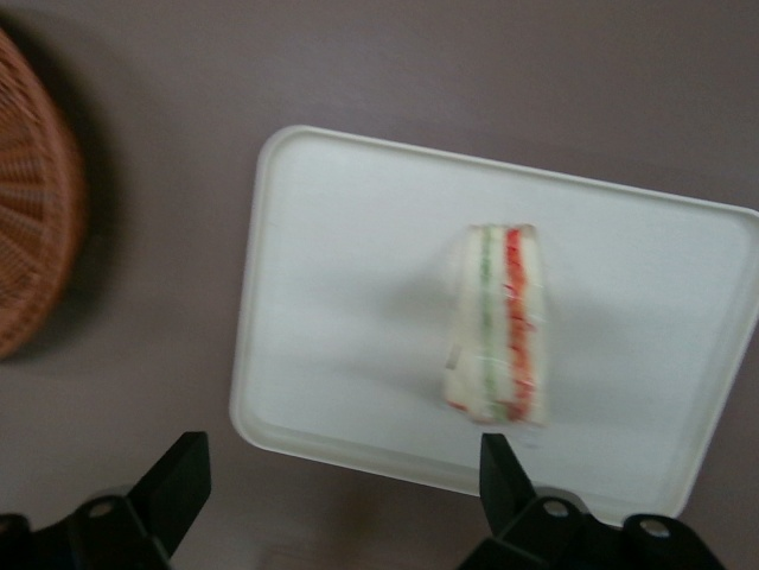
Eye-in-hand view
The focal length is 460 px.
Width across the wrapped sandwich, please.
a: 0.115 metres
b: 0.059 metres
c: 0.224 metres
b
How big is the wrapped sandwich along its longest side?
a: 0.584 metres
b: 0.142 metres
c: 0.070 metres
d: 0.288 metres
b
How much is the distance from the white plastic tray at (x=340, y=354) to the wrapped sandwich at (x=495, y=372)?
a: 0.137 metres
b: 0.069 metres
a
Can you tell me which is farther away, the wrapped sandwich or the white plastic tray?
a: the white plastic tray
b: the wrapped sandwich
a
